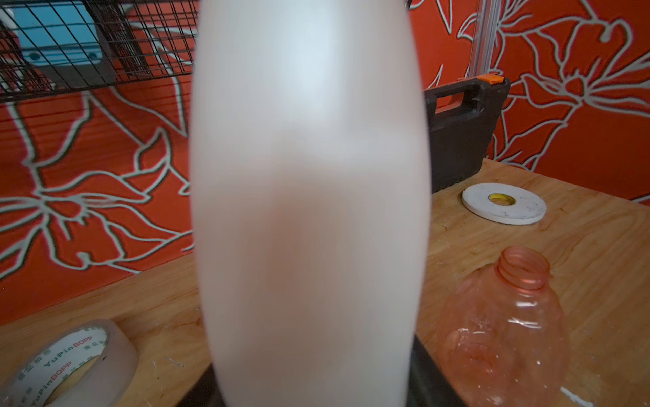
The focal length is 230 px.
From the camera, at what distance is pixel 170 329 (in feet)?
0.963

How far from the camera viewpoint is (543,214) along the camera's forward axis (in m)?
0.367

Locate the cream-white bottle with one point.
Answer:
(309,176)

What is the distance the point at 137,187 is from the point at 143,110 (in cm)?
11.3

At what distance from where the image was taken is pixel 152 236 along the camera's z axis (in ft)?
1.290

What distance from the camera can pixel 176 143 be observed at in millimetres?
376

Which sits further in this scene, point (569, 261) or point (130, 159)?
point (130, 159)

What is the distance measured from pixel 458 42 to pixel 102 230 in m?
0.813

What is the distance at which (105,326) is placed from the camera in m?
0.255

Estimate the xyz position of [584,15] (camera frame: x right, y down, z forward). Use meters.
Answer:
(0.475, -0.317, 0.422)

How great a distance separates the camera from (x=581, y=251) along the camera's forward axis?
305mm

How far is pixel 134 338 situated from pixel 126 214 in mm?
180

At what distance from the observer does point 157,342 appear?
28.1cm

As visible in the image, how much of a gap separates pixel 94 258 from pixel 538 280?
1.811 ft

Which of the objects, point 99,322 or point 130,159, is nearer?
point 99,322

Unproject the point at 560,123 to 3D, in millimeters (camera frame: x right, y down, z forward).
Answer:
(508, -150, 497)

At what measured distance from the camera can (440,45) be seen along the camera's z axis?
54.0cm

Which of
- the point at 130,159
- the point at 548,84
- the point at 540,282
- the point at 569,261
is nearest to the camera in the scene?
the point at 540,282
